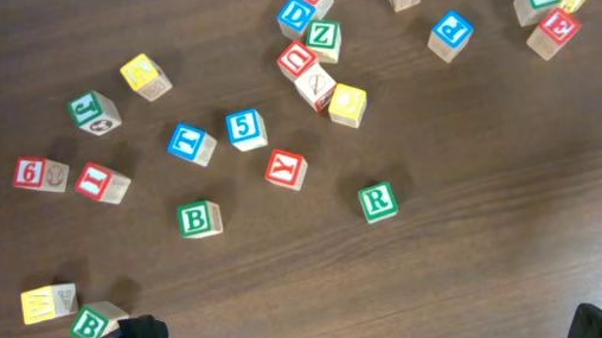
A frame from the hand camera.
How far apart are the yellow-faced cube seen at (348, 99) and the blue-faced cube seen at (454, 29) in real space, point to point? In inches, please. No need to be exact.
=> 5 inches
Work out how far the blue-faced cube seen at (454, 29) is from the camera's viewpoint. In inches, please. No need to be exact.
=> 15 inches
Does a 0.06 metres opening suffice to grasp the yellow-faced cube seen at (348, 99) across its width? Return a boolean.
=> True
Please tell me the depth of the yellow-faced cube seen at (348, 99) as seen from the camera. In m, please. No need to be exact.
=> 0.37 metres
